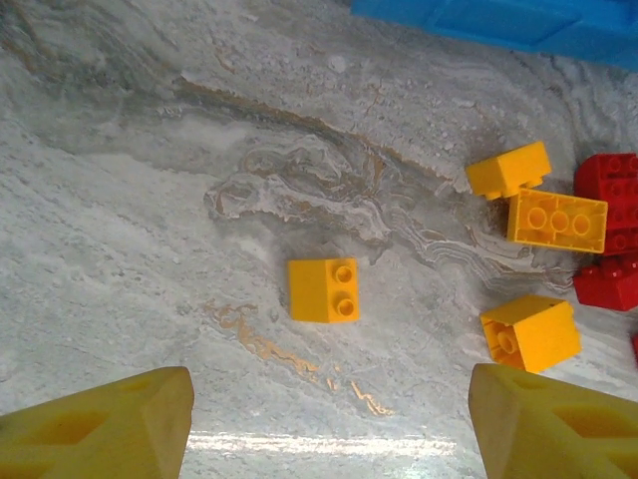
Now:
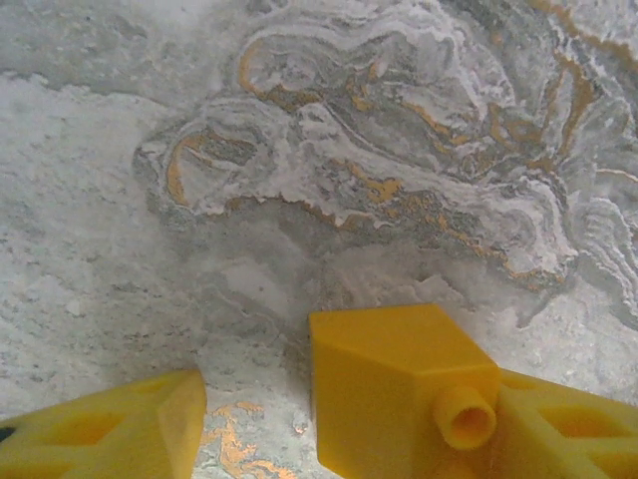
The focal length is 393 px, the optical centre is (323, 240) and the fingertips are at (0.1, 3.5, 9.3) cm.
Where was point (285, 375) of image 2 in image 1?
[267, 290]
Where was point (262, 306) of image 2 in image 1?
[256, 257]
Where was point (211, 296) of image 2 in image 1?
[234, 253]
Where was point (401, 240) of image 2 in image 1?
[312, 226]
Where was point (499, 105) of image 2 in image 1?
[345, 171]
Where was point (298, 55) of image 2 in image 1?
[266, 157]
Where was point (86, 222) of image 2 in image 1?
[184, 223]
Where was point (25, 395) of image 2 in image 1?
[152, 302]
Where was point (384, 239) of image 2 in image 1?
[305, 226]
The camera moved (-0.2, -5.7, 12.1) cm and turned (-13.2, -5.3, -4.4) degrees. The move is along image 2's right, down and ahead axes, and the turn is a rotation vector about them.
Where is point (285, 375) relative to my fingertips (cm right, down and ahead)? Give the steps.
Same point in image 1: (267, 290)
Lens distortion: small
Corrected for the turn = (267, 290) rotated by (13.2, 5.3, 4.4) degrees = (304, 196)
Parallax in y = 196 - 375 = -179 px
Pixels from centre = 196 - 240 = -44 px
Depth = (focal length × move down - pixels from centre × move ahead) / parallax = (393 × (-5.7) - (-44) × 12.1) / (-179) = (-2240.1 - (-532.4)) / (-179) = -1707.7 / (-179) = 9.5 cm
Right of the camera = (x - centre x) × depth / focal length = (285 - 323) × 9.5 / 393 = -0.9 cm
Down from the camera = (y - centre y) × depth / focal length = (375 - 240) × 9.5 / 393 = 3.3 cm
From the fingertips = (right, down, depth) - fingertips = (-0.9, 3.3, 9.5) - (0.1, 3.5, 9.3) = (-1.0, -0.2, 0.2) cm
If I closed now, would that point be between the fingertips? yes
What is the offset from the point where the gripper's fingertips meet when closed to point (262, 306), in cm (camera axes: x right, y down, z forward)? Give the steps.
Same point in image 1: (256, 257)
Lens distortion: small
Corrected for the turn = (256, 257) rotated by (13.2, 5.3, 4.4) degrees = (295, 162)
Parallax in y = 162 - 306 = -144 px
Pixels from centre = 162 - 240 = -78 px
Depth = (focal length × move down - pixels from centre × move ahead) / parallax = (393 × (-5.7) - (-78) × 12.1) / (-144) = (-2240.1 - (-943.8)) / (-144) = -1296.3 / (-144) = 9.0 cm
Right of the camera = (x - centre x) × depth / focal length = (262 - 323) × 9.0 / 393 = -1.4 cm
Down from the camera = (y - centre y) × depth / focal length = (306 - 240) × 9.0 / 393 = 1.5 cm
From the fingertips = (right, down, depth) - fingertips = (-1.4, 1.5, 9.0) - (0.1, 3.5, 9.3) = (-1.5, -2.0, -0.3) cm
If I closed now, would that point be between the fingertips? no
